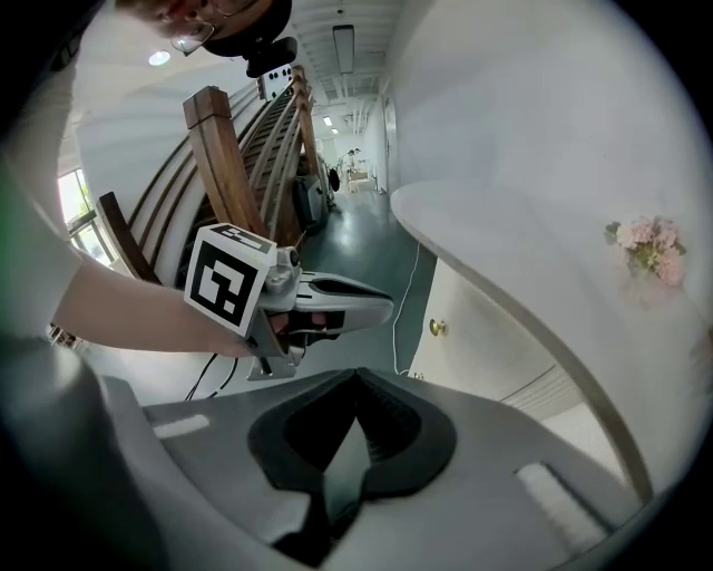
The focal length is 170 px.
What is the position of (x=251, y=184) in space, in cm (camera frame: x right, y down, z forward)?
(-61.5, -60.5, 80.4)

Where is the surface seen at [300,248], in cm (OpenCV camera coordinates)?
(-63.5, -45.0, 183.8)

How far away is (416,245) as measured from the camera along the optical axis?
5.428ft

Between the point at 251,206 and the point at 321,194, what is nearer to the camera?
the point at 251,206

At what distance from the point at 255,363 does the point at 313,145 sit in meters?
2.89

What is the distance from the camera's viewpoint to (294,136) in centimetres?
162.6

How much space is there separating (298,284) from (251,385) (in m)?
0.93

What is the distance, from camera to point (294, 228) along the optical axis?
1769 mm

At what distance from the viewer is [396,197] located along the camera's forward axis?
228 mm

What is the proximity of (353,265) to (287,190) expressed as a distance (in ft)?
3.64

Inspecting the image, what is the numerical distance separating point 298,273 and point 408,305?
1.00 m

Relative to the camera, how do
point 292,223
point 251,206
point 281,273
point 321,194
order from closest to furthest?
1. point 281,273
2. point 251,206
3. point 292,223
4. point 321,194

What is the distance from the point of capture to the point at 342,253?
67.19 inches

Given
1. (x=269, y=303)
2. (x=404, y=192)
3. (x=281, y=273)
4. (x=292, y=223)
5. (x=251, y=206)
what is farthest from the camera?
(x=292, y=223)

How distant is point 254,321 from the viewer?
12.0 centimetres

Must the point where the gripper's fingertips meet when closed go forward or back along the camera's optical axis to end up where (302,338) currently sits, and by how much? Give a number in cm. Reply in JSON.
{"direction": "forward", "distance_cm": 7.4}

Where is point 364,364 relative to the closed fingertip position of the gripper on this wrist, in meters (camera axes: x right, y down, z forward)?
(0.052, 0.335, 0.700)

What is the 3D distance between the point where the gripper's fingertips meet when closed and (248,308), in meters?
0.08

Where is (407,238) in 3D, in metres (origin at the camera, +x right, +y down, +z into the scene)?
(0.577, -0.556, 1.804)

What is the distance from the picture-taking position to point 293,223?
1.75m

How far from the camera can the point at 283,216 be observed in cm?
149.0

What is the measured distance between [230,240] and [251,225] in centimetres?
82.0

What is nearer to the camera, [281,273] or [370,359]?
[281,273]

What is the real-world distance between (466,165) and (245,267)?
4.023 ft

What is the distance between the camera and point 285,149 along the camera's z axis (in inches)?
50.93

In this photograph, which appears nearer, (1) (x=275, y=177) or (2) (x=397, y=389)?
(2) (x=397, y=389)

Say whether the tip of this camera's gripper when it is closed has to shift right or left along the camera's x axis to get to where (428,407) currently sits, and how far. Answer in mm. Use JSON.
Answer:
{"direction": "right", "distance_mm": 37}
